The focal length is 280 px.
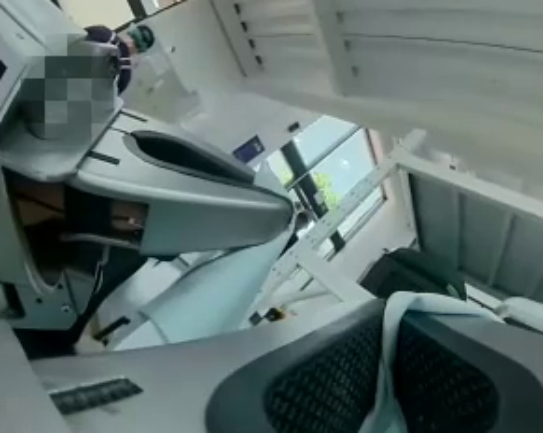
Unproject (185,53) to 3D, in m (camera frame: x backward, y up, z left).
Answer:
(-3.128, 1.819, 1.123)

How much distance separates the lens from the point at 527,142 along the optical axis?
105.7cm

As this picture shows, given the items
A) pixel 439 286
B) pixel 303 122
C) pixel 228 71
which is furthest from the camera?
pixel 303 122

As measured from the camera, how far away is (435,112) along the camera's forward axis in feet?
5.05

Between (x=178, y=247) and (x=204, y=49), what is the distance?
375.9cm

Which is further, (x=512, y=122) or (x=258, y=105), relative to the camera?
(x=258, y=105)

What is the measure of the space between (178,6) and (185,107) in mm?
1160

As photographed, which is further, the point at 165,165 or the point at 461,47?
the point at 461,47

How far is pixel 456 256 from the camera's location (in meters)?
0.96

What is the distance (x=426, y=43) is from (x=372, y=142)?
443.9 cm

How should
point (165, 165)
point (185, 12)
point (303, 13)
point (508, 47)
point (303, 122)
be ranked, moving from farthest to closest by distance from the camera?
point (303, 122), point (185, 12), point (303, 13), point (508, 47), point (165, 165)

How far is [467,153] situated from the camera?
4.566ft

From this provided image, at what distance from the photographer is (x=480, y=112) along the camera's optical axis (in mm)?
1344

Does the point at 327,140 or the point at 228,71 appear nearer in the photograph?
the point at 228,71

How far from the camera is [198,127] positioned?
3.67 metres

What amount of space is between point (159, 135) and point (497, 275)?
1.12 meters

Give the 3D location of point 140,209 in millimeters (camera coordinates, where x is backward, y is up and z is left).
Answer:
(-114, 1, 50)

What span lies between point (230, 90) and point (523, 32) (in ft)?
11.22

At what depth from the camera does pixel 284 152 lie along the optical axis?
187.05 inches

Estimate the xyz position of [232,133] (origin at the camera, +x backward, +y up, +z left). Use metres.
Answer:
(-3.944, 1.111, 0.573)

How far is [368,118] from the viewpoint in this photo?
6.528ft

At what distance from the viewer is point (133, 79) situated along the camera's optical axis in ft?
8.90

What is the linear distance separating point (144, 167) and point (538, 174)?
5.646 ft
